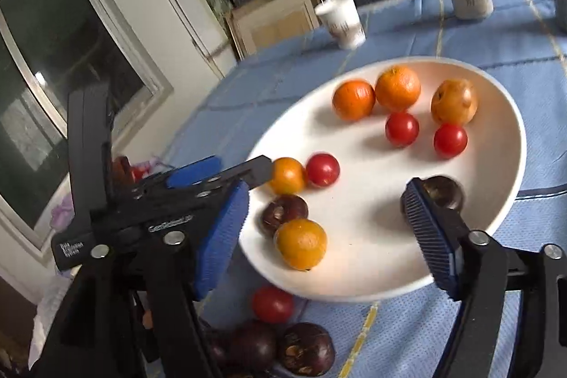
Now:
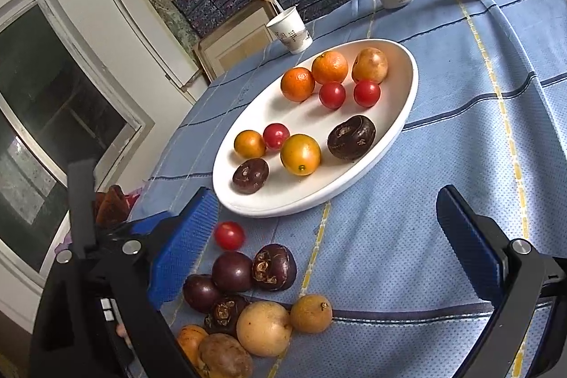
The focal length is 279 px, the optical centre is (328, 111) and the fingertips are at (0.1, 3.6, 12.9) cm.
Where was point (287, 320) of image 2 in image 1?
out of view
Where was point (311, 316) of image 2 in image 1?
out of view
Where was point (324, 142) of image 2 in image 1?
[386, 193]
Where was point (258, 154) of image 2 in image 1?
[297, 191]
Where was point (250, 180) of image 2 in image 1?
[284, 229]
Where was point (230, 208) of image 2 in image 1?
[258, 268]
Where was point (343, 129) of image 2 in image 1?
[430, 191]
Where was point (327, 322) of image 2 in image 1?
out of view
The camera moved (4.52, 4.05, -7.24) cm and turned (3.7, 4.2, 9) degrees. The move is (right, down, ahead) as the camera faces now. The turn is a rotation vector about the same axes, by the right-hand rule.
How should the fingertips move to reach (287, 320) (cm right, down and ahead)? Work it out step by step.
In image 1: out of view, so can't triangulate
Depth ≈ 14.8 cm
Right of the camera ≈ -2.8 cm
Down from the camera ≈ 14.1 cm
From the fingertips = (right, down, depth) − fingertips = (-2.8, 14.1, 14.8) − (0.1, 3.6, 12.9) = (-2.9, 10.5, 1.9) cm
Would closing now pinch that exact spot? no
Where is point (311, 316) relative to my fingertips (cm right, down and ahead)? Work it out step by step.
In image 1: out of view, so can't triangulate
Depth ≈ 13.5 cm
Right of the camera ≈ -1.0 cm
Down from the camera ≈ 12.5 cm
From the fingertips = (right, down, depth) − fingertips = (-1.0, 12.5, 13.5) − (0.1, 3.6, 12.9) = (-1.1, 8.9, 0.6) cm
Would closing now pinch that exact spot? no
